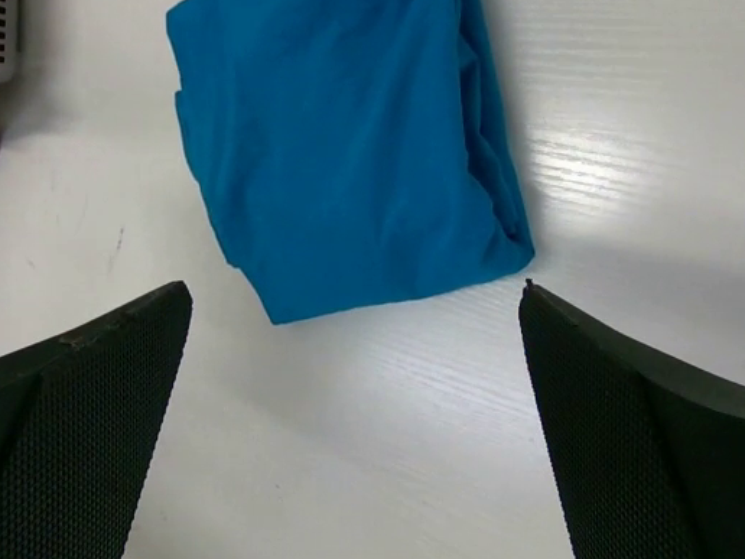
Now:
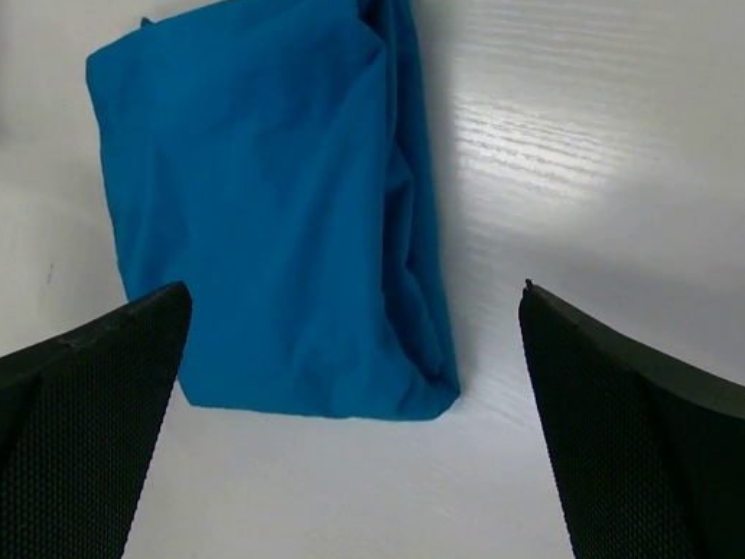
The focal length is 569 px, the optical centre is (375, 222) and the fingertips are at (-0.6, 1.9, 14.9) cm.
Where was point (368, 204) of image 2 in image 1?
[445, 75]
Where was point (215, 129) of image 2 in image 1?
[295, 43]
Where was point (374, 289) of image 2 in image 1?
[458, 148]
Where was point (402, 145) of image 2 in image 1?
[465, 34]
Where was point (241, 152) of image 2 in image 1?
[320, 59]
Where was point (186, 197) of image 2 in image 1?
[268, 115]
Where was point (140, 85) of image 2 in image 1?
[219, 26]
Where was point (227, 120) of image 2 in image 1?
[306, 32]
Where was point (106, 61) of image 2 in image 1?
[185, 11]
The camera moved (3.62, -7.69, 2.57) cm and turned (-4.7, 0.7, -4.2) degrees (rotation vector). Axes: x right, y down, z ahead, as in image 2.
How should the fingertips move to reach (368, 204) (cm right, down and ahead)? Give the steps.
Match in image 1: (445, 75)
Lens distortion: small
Without the rotation = (445, 75) rotated by (4.7, -0.7, 4.2) degrees = (452, 30)
Parallax in y = 30 - 204 = -174 px
Pixels from centre = 30 - 222 = -192 px
Depth = (focal length · move down - pixels from centre · move ahead) / parallax = (569 · (-7.69) - (-192) · 2.57) / (-174) = (-4375.61 - (-493.44)) / (-174) = -3882.17 / (-174) = 22.3 cm
Right of the camera = (x - centre x) · depth / focal length = (368 - 375) · 22.3 / 569 = -0.3 cm
Down from the camera = (y - centre y) · depth / focal length = (204 - 222) · 22.3 / 569 = -0.7 cm
From the fingertips = (right, down, depth) - fingertips = (-0.3, -0.7, 22.3) - (-0.6, 1.9, 14.9) = (0.3, -2.6, 7.4) cm
Would closing now pinch that exact spot? no
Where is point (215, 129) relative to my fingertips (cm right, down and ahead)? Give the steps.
Match in image 1: (295, 43)
Lens distortion: small
Without the rotation = (295, 43) rotated by (4.7, -0.7, 4.2) degrees = (301, -16)
Parallax in y = -16 - 129 = -145 px
Pixels from centre = -16 - 222 = -238 px
Depth = (focal length · move down - pixels from centre · move ahead) / parallax = (569 · (-7.69) - (-238) · 2.57) / (-145) = (-4375.61 - (-611.66)) / (-145) = -3763.95 / (-145) = 26.0 cm
Right of the camera = (x - centre x) · depth / focal length = (215 - 375) · 26.0 / 569 = -7.3 cm
Down from the camera = (y - centre y) · depth / focal length = (129 - 222) · 26.0 / 569 = -4.2 cm
From the fingertips = (right, down, depth) - fingertips = (-7.3, -4.2, 26.0) - (-0.6, 1.9, 14.9) = (-6.7, -6.1, 11.1) cm
Would closing now pinch that exact spot? no
